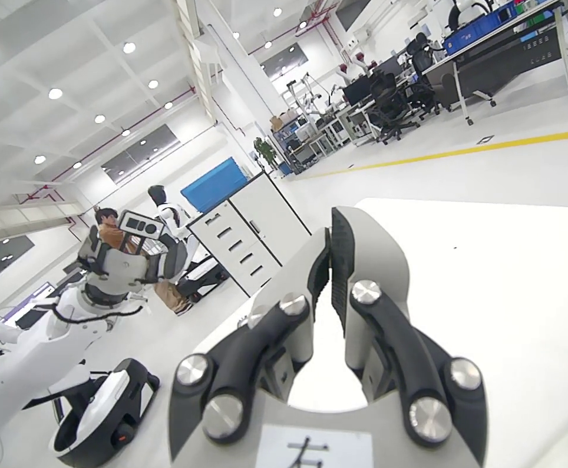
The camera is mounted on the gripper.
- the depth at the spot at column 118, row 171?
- 6.831 m
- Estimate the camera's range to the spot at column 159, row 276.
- 0.461 m
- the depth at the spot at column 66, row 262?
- 6.535 m
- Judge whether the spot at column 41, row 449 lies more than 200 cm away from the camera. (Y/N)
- Y
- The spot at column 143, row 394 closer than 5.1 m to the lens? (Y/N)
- Y
